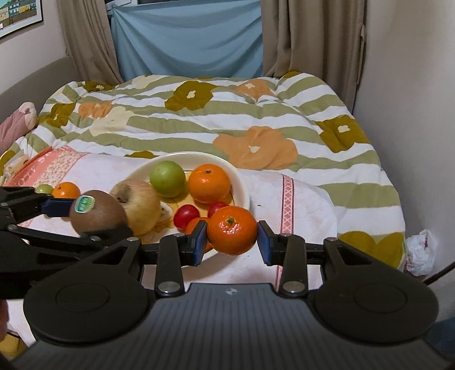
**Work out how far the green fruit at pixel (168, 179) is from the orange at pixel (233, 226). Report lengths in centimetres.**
roughly 18.3 centimeters

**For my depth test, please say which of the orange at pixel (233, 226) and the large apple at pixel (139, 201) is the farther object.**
the large apple

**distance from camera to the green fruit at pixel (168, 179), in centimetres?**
roughly 28.5 centimeters

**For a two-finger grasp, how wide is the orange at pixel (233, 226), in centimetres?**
roughly 3.1 centimeters

